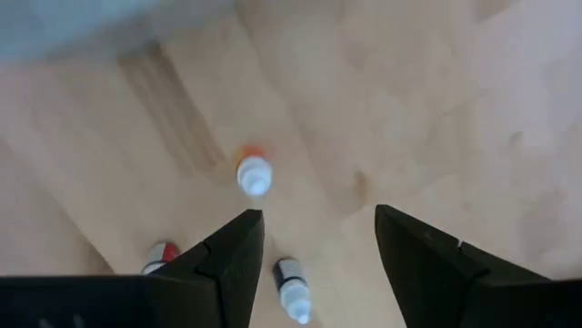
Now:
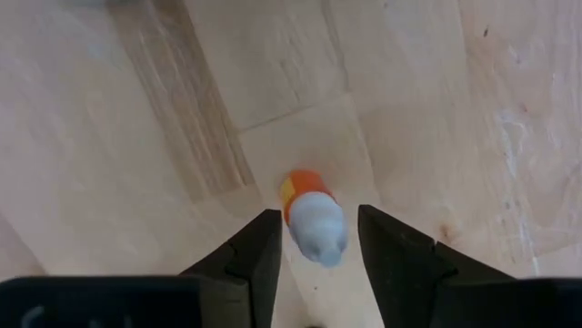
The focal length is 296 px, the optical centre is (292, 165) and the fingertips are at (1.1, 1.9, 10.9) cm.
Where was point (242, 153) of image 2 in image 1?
[216, 142]
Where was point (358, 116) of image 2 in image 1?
[285, 107]
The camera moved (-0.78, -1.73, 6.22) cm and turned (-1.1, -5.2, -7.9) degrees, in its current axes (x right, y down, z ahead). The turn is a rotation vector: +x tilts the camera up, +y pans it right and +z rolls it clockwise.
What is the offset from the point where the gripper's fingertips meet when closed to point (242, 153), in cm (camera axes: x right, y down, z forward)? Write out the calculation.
In image 1: (216, 142)
Lens distortion: small
With the camera's turn undone = (216, 142) rotated by (1.1, 5.2, 7.9) degrees = (248, 129)
Disparity in y = 129 - 153 = -24 px
Pixels from centre = 129 - 165 = -36 px
Depth = (focal length × move down - pixels from centre × move ahead) / disparity = (296 × (-1.73) - (-36) × 6.22) / (-24) = (-512.08 - (-223.92)) / (-24) = -288.16 / (-24) = 12.0 cm
Right of the camera = (x - centre x) × depth / focal length = (242 - 292) × 12.0 / 296 = -2.0 cm
Down from the camera = (y - centre y) × depth / focal length = (153 - 165) × 12.0 / 296 = -0.5 cm
From the fingertips = (right, down, depth) - fingertips = (-2.0, -0.5, 12.0) - (1.1, 1.9, 10.9) = (-3.1, -2.4, 1.1) cm
Would closing now pinch that exact spot? no
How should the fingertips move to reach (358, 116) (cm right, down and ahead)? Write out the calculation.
In image 1: (285, 107)
Lens distortion: small
With the camera's turn undone = (285, 107) rotated by (1.1, 5.2, 7.9) degrees = (320, 102)
Disparity in x = 320 - 358 = -38 px
Pixels from centre = 320 - 292 = 28 px
Depth = (focal length × move right - pixels from centre × move ahead) / disparity = (296 × (-0.78) - 28 × 6.22) / (-38) = (-230.88 - 174.16) / (-38) = -405.04 / (-38) = 10.7 cm
Right of the camera = (x - centre x) × depth / focal length = (358 - 292) × 10.7 / 296 = 2.4 cm
Down from the camera = (y - centre y) × depth / focal length = (116 - 165) × 10.7 / 296 = -1.8 cm
From the fingertips = (right, down, depth) - fingertips = (2.4, -1.8, 10.7) - (1.1, 1.9, 10.9) = (1.3, -3.7, -0.2) cm
Would closing now pinch that exact spot? no
